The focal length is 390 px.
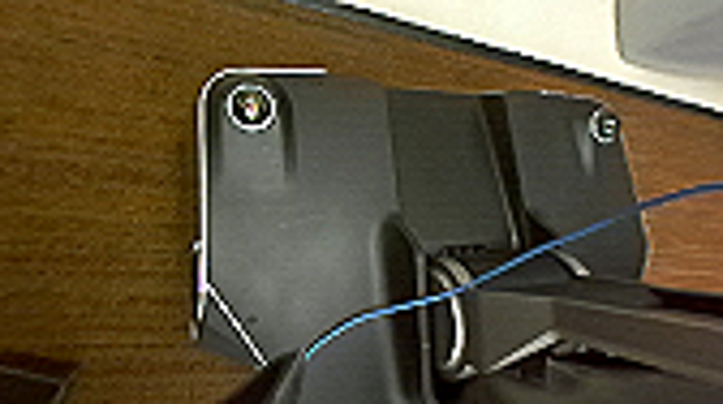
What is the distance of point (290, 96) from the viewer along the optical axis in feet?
1.52

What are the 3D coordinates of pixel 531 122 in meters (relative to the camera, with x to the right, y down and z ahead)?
(0.251, -0.118, 0.575)

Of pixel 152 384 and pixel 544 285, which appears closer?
pixel 544 285

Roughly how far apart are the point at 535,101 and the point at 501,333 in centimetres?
38.5

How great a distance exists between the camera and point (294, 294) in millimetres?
417

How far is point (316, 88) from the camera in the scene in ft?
1.57

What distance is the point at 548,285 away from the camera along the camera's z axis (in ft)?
1.18

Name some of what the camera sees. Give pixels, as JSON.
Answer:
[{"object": "thin blue cable", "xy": [518, 264]}]

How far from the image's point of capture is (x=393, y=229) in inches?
18.13

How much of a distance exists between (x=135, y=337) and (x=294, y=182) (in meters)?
0.39

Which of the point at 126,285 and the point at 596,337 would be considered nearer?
the point at 596,337

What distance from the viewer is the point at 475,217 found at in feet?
1.77

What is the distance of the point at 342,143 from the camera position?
0.47m

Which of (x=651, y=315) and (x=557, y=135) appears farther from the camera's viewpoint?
(x=557, y=135)

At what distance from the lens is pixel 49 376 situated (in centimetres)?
56.4

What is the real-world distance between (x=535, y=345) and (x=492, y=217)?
253 millimetres

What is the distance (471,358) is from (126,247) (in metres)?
0.42

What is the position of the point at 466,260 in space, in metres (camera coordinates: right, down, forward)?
(0.113, 0.062, 0.417)
